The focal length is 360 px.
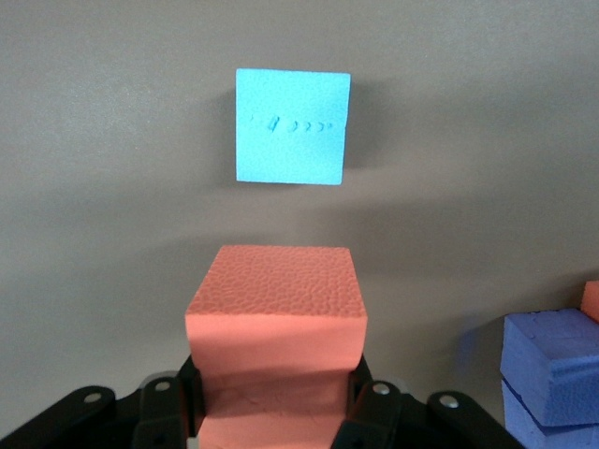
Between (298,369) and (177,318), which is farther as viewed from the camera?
(177,318)

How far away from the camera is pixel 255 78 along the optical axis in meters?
0.188

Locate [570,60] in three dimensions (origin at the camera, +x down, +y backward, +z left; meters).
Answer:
(-0.111, -0.238, -0.177)

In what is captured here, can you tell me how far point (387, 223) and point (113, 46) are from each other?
0.737 ft

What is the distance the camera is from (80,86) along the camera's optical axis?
245mm

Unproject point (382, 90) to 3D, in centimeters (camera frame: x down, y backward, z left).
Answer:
(-9.4, -24.5, -5.4)

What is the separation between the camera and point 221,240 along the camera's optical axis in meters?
0.281

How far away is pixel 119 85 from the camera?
244mm

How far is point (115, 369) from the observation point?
32.1 centimetres

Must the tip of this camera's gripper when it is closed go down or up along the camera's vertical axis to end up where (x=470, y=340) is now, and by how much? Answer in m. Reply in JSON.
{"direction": "down", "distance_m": 0.034}

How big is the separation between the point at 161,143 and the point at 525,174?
26.4cm

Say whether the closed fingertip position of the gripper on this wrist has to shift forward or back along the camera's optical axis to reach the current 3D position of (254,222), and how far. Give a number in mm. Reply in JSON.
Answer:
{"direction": "forward", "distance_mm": 112}

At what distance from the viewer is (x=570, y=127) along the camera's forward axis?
25.2 cm

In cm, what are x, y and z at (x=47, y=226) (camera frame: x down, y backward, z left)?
(-0.1, -27.8, 19.7)

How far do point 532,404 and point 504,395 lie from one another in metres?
0.055

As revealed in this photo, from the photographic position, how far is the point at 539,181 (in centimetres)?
26.4

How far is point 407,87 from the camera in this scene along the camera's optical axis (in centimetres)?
24.4

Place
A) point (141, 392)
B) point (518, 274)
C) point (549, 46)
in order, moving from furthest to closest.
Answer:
point (518, 274) > point (549, 46) > point (141, 392)

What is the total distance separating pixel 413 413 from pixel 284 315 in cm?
4.9

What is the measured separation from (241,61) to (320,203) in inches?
4.39

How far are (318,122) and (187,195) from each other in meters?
0.125

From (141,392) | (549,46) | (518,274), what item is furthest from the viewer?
(518,274)

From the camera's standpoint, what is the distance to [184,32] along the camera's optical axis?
0.767 ft

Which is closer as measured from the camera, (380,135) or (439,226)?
(380,135)

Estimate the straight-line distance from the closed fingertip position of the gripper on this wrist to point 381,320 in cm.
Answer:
15.9

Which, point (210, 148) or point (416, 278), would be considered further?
point (416, 278)

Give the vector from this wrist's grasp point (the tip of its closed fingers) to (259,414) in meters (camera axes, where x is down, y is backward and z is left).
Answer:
(0.005, 0.034, 0.005)
